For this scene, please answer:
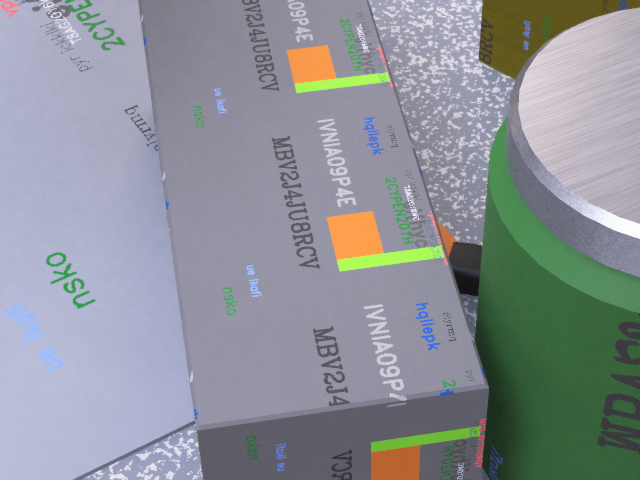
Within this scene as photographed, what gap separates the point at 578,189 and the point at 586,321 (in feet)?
0.102

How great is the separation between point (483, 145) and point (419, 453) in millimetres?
170

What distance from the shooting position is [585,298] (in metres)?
0.325

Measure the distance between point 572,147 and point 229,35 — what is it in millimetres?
137

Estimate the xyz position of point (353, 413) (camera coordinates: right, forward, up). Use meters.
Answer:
(0.008, 0.340, -0.039)

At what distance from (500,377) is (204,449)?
78 millimetres

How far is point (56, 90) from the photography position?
1.716ft

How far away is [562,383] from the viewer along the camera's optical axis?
34.8 cm

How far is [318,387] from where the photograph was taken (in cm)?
34.2

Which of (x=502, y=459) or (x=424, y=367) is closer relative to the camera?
(x=424, y=367)

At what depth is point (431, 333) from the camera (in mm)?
352

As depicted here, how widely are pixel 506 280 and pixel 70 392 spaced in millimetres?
145

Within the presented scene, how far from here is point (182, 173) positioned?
1.284ft

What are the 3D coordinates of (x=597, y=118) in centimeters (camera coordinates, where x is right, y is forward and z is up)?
(6.1, 33.2, 2.7)

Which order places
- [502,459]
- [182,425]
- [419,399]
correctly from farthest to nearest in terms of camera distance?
[182,425] → [502,459] → [419,399]

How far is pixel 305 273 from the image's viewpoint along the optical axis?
1.201 feet

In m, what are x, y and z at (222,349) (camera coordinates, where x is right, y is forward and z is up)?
(-0.023, 0.350, -0.025)

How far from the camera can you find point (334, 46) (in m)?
0.426

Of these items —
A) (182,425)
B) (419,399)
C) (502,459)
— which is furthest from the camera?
(182,425)

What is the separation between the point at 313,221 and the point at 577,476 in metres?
0.090

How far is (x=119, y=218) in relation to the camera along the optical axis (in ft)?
1.571

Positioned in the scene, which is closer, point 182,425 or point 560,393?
point 560,393
